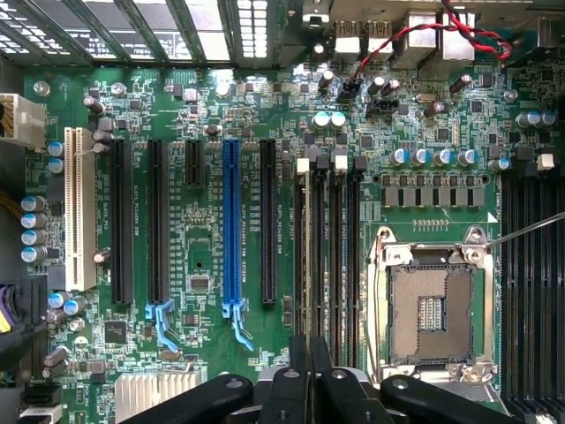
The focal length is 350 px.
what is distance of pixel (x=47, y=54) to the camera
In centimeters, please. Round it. 18 cm
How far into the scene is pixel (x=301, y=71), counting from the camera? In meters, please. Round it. 0.20 m
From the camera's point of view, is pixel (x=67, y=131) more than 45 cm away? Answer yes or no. no
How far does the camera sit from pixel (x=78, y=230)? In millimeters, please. 182 mm
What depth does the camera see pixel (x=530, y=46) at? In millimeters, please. 188 mm
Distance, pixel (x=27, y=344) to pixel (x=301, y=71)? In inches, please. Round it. 8 in
